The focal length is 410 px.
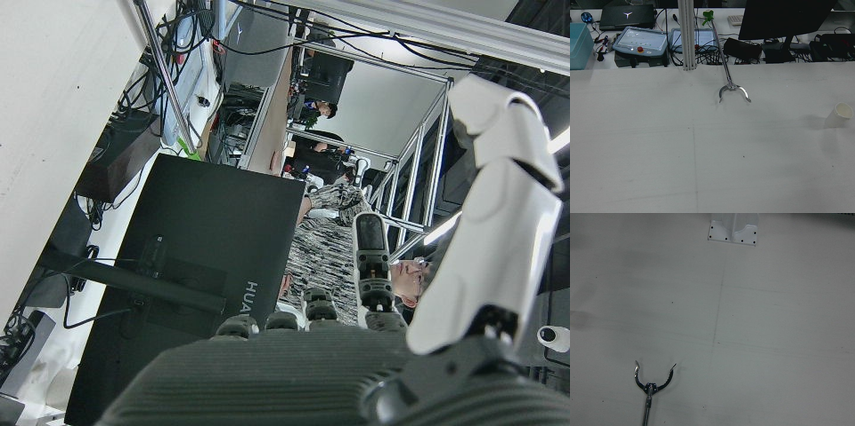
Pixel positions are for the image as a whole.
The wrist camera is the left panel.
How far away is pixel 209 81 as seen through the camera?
1.365 metres

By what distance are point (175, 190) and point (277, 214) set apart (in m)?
0.209

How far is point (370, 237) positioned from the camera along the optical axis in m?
0.252

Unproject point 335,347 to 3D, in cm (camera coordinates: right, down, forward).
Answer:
(1.3, 3.5, 10.9)

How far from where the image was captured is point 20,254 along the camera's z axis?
1.776 ft

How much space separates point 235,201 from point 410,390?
71.5 cm

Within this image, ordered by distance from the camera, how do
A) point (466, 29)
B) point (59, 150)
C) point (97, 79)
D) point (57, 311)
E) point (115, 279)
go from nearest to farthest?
point (59, 150) → point (97, 79) → point (115, 279) → point (466, 29) → point (57, 311)

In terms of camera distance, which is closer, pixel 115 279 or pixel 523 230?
pixel 523 230

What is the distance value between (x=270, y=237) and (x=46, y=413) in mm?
633

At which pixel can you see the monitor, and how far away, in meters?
(179, 267), 0.762 meters

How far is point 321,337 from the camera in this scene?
0.114 m

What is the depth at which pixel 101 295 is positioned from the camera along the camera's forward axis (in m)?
0.970

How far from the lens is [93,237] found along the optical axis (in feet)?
2.875

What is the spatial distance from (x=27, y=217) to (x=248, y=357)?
0.539m

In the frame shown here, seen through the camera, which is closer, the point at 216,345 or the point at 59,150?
the point at 216,345

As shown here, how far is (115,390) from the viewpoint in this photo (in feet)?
2.363

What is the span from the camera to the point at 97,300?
956 mm

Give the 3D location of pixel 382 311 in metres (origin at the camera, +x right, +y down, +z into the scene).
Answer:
(0.048, 0.048, 0.206)
